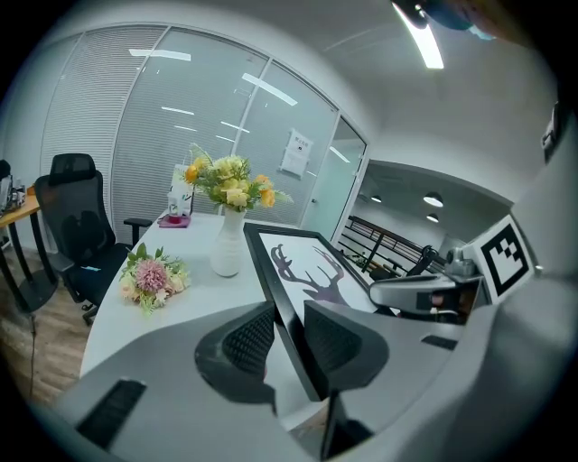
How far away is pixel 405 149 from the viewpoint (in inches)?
65.40

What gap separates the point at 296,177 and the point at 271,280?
1.637m

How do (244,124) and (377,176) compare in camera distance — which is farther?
(377,176)

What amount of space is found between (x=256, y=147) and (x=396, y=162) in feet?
7.359

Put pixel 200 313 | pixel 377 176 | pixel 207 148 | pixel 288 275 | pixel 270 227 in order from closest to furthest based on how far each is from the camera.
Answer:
pixel 288 275
pixel 270 227
pixel 200 313
pixel 207 148
pixel 377 176

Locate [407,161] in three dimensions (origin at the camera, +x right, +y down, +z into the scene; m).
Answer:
(1.952, -1.156, 1.640)

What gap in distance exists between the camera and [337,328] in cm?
6.8

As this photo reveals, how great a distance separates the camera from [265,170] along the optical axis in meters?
1.363

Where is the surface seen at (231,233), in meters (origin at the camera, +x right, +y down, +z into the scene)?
(-0.147, 0.004, 0.343)

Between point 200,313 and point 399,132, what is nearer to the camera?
point 200,313

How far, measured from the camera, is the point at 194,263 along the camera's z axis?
374 mm

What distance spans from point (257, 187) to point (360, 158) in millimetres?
2632

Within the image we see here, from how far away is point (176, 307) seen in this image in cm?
22.4

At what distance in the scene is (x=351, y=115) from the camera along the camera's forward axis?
5.262 feet

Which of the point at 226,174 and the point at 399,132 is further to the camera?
the point at 399,132

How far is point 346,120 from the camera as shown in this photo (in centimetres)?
159.2

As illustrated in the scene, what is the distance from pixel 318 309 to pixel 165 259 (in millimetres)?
395

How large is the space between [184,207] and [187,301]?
58.7cm

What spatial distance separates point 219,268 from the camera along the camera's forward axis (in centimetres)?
35.3

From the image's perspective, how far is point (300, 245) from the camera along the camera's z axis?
17.8 cm

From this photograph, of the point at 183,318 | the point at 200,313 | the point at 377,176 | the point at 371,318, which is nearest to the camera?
the point at 371,318

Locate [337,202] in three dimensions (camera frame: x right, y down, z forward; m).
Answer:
(0.898, -0.532, 2.355)

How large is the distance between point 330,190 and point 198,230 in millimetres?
2171
